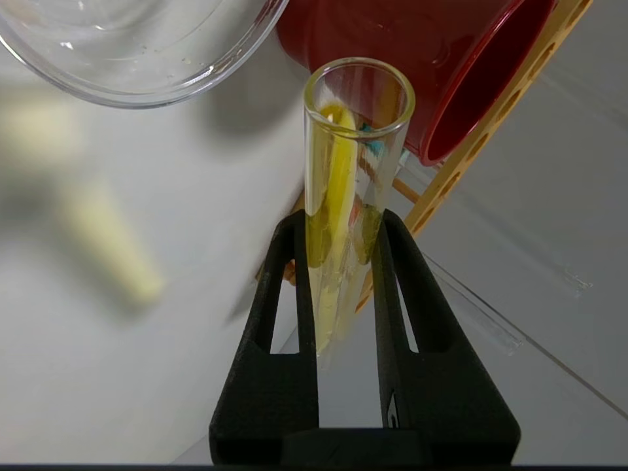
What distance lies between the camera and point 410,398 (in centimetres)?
8.2

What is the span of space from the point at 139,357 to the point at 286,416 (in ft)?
0.85

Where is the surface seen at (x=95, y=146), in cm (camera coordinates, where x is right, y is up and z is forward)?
(-8.2, 3.3, 15.8)

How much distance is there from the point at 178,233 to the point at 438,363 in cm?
18.3

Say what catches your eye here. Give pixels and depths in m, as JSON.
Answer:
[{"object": "container", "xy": [130, 52], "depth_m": 0.144}]

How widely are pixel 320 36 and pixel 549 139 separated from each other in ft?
1.16

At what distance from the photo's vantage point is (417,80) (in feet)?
0.49

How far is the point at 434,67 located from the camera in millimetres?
144

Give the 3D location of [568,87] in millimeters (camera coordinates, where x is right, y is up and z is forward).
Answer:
(246, 143, 417)

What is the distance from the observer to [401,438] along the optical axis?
71mm

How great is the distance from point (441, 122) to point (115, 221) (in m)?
0.16

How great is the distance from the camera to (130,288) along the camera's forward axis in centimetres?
23.6

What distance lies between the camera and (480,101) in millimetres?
207

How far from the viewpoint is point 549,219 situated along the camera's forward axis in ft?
1.46

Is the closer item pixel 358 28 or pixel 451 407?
pixel 451 407

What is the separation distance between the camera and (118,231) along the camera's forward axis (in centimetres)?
19.7

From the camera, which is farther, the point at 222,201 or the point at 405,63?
the point at 222,201

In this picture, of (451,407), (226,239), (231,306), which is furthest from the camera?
(231,306)
